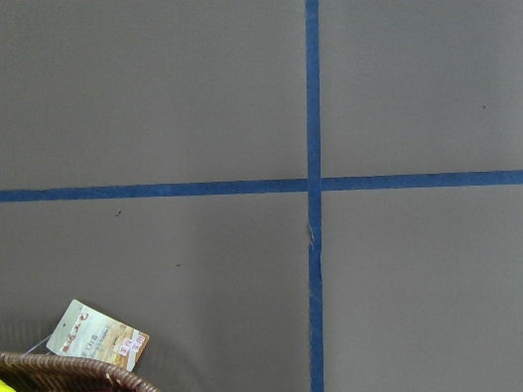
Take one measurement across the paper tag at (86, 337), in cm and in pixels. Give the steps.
True size ≈ 7.1 cm
Edges: (58, 323), (136, 361)
Apparent size = √((136 - 58)² + (361 - 323)²) = 87 px
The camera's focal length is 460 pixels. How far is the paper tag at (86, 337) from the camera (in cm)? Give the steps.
Depth = focal length × true size / apparent size = 460 × 7.1 / 87 = 37.5 cm
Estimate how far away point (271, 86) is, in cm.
35.7
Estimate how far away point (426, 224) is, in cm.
34.1
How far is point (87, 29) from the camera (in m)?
0.377
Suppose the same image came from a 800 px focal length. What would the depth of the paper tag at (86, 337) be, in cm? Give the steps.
Depth = focal length × true size / apparent size = 800 × 7.1 / 87 = 65.3 cm
